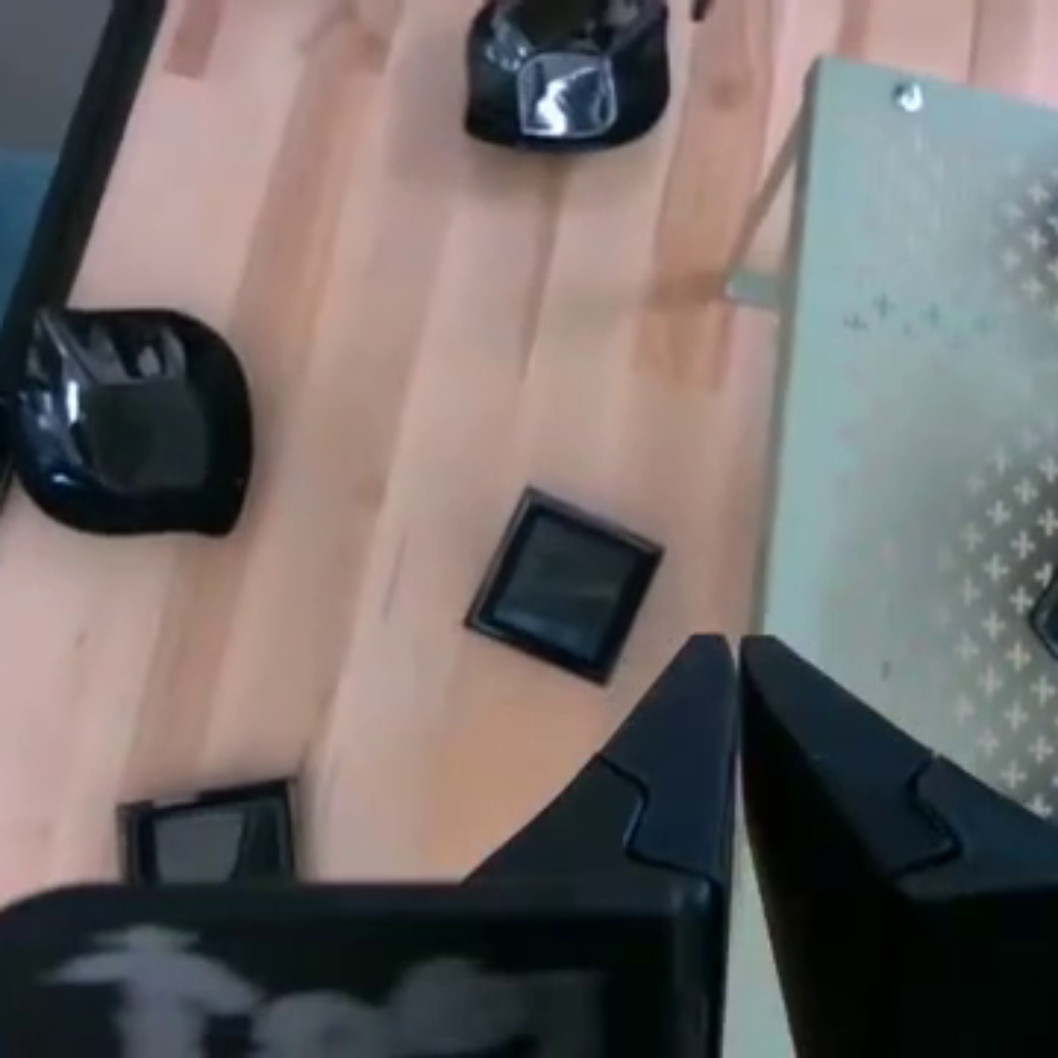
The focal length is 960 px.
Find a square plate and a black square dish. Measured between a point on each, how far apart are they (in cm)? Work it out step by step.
Square plate: pixel (204, 839), depth ≈ 34.8 cm
Black square dish: pixel (574, 568), depth ≈ 39.1 cm
Offset across the image ≈ 16.3 cm
Depth offset = 39.1 − 34.8 = 4.3 cm
Straight-line distance = √(offset across the image² + depth offset²) = √(16.3² + 4.3²) = 16.9 cm
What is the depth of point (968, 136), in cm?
29.4
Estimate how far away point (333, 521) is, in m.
0.387
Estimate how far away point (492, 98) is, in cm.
40.6
